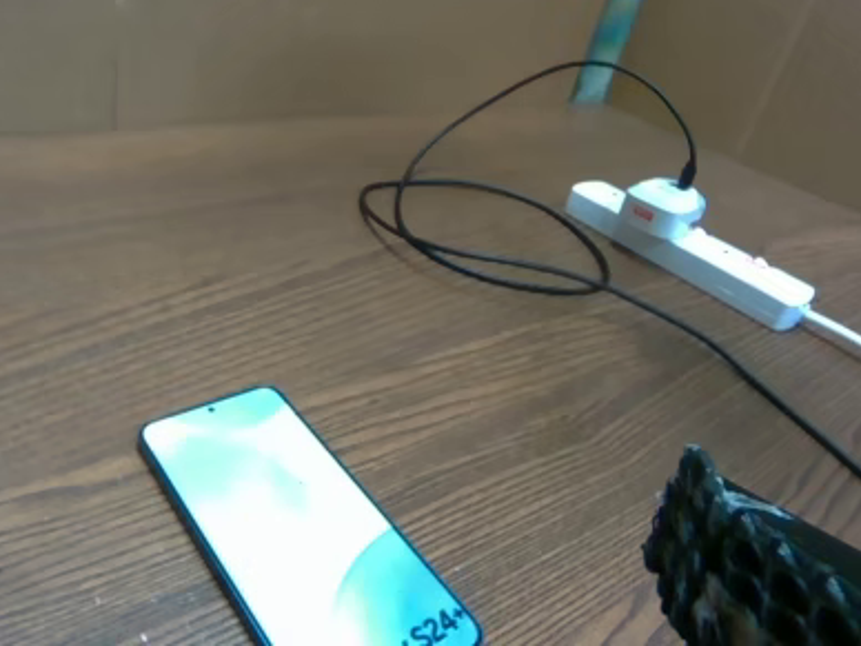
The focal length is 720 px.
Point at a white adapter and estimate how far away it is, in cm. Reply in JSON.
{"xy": [651, 227], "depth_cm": 58.4}
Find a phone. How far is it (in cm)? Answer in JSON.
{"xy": [331, 582], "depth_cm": 27.8}
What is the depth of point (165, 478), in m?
0.310
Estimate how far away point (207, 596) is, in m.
0.273
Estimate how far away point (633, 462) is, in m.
0.382
